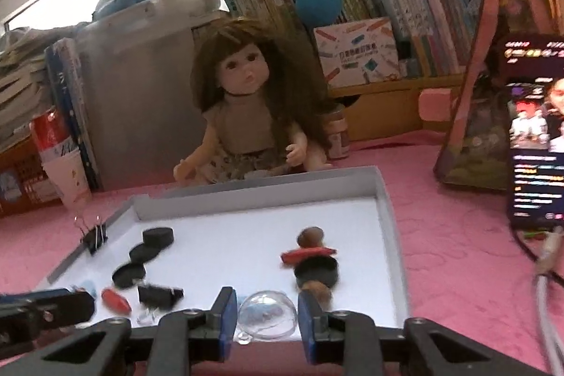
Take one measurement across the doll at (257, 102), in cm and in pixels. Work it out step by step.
Physical size ≈ 19.0 cm
Endpoints: (194, 100), (331, 105)
Size in the image = √((331 − 194)² + (105 − 100)²) = 137 px
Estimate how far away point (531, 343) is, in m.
0.157
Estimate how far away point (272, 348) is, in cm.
17.6
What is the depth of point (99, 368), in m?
0.062
